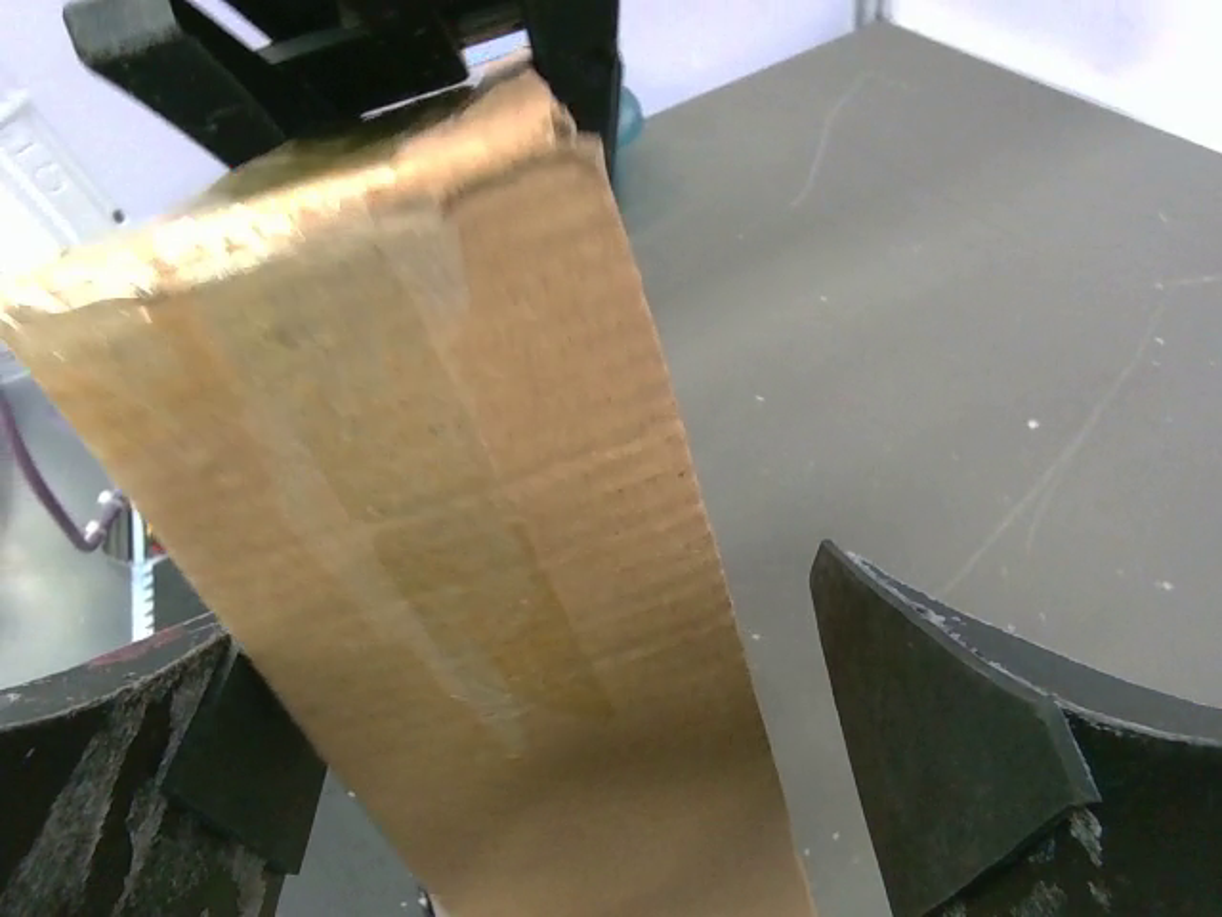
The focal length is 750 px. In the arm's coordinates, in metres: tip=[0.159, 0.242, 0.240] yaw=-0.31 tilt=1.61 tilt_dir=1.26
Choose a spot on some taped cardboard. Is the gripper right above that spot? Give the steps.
Taped cardboard: at (371, 383)
Spot straight below the gripper: (692, 870)
Offset right in the picture: about -0.010 m
Offset up in the picture: about -0.025 m (measured in the arm's xy plane; from this camera angle, the point appears above the landing spot)
Picture right, in the arm's axes = (cos(yaw), sin(yaw)) = (cos(-0.31), sin(-0.31)) = (0.952, -0.305)
Picture up, in the arm's axes = (-sin(yaw), cos(yaw)) = (0.305, 0.952)
Move = offset right * picture right + offset up * picture up = -0.010 * (0.952, -0.305) + (-0.025) * (0.305, 0.952) = (-0.017, -0.021) m
Target = tip + move = (0.159, 0.242) + (-0.017, -0.021) = (0.142, 0.221) m
Length of the move = sqrt((-0.017)^2 + (-0.021)^2) = 0.027 m
Lined up (within 0.02 m)? 0.027 >= 0.02, so no
